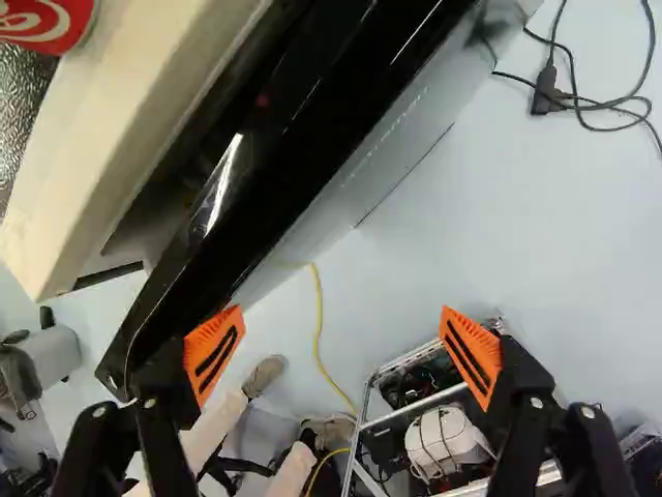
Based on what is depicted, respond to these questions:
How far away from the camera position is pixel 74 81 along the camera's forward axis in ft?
0.36

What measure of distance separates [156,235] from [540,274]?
1.02m

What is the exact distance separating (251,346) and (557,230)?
127.4 cm

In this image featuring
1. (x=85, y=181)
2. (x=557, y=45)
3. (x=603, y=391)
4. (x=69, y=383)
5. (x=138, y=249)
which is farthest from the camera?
(x=69, y=383)

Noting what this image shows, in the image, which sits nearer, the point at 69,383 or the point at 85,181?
the point at 85,181

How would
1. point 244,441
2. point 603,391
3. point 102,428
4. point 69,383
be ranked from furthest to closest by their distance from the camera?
point 69,383, point 244,441, point 603,391, point 102,428

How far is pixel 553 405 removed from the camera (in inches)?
4.20

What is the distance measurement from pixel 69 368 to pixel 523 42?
2707 mm

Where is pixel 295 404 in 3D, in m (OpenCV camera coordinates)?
(-0.223, 0.710, 1.208)

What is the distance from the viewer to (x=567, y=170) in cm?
72.6

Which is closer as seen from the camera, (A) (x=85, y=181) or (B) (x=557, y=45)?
(A) (x=85, y=181)

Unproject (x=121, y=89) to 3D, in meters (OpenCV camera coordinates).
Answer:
(-0.097, -0.075, 0.106)

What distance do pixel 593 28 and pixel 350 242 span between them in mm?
917

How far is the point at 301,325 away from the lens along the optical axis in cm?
107.3

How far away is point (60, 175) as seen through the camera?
12.8cm

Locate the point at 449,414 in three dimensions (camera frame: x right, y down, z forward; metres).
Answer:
(0.254, 0.363, 0.575)

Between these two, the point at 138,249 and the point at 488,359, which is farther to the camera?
the point at 138,249

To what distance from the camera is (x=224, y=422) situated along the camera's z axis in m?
0.95

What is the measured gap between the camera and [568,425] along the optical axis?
100mm

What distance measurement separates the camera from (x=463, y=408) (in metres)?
0.61

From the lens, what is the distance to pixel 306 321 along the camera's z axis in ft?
3.48

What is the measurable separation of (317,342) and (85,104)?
41.67 inches
